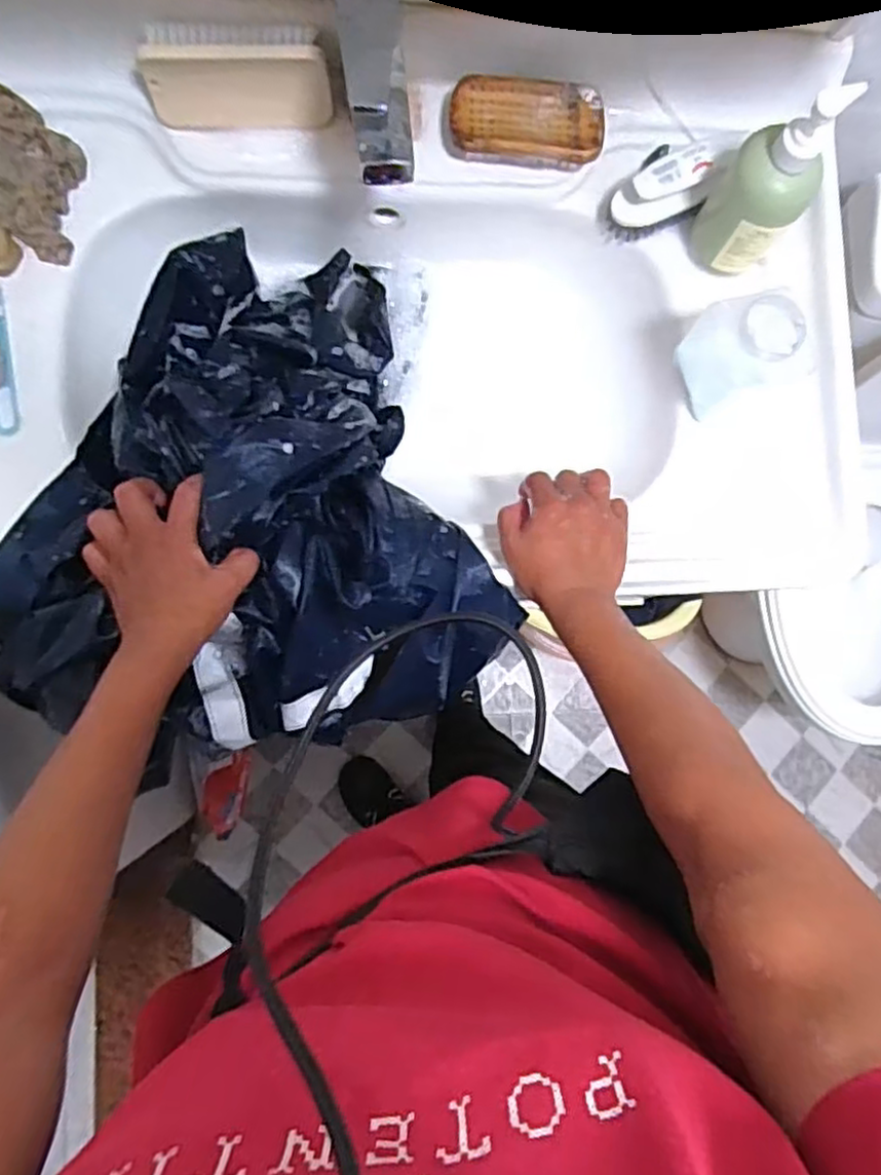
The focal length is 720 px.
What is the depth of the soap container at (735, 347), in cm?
60.9
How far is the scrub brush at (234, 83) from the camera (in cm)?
57.2
